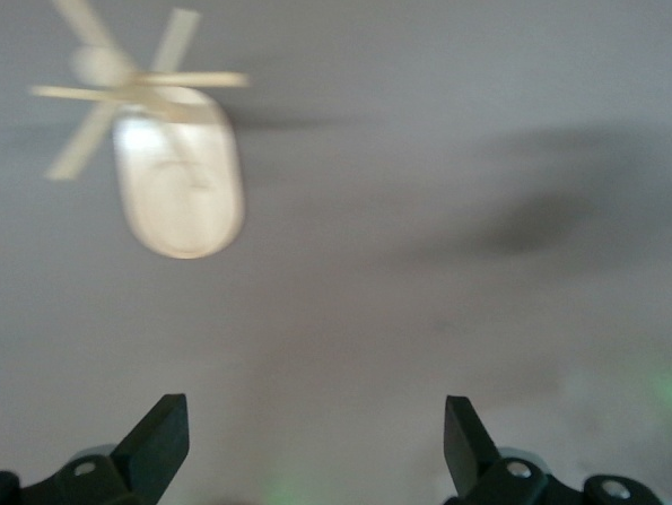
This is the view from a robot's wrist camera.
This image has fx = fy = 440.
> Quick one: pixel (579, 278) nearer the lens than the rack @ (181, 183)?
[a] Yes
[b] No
b
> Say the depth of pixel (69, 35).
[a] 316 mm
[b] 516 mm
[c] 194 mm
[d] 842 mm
b
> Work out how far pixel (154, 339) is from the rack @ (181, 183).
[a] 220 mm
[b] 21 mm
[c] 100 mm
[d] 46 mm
a
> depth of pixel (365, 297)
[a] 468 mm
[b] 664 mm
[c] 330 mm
b
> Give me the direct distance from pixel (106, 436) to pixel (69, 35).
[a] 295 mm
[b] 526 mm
b
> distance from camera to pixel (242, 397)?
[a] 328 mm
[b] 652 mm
b
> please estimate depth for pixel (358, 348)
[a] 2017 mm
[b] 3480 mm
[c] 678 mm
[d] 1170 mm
c
